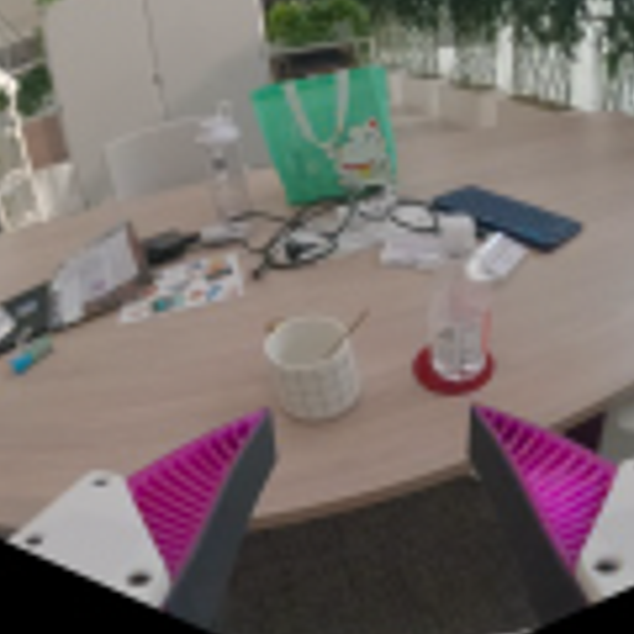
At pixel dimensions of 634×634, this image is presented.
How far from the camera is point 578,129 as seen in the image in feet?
3.771

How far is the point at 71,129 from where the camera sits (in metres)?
2.672

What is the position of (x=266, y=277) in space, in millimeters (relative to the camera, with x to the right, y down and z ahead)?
(-80, -61, 727)

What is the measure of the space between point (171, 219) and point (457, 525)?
1.081 m

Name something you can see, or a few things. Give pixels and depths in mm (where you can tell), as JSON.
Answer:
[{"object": "table", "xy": [626, 229], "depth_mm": 653}, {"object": "white cup", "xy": [314, 356]}]

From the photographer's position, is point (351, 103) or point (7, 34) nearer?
point (351, 103)

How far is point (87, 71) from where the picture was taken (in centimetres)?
248.8

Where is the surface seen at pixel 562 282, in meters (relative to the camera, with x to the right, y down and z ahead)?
(0.338, -0.038, 0.576)

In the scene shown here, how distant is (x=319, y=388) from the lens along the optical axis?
441mm

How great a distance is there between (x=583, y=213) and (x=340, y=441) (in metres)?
0.614

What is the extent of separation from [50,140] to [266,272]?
2.977 meters

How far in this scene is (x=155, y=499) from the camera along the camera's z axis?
0.335 feet

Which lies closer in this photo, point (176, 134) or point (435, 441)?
point (435, 441)

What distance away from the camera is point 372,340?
559mm

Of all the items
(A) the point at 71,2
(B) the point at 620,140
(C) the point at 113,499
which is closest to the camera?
(C) the point at 113,499

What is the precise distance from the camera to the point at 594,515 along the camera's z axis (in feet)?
0.265

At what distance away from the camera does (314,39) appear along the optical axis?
2.819 meters

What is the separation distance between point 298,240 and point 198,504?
0.697 m
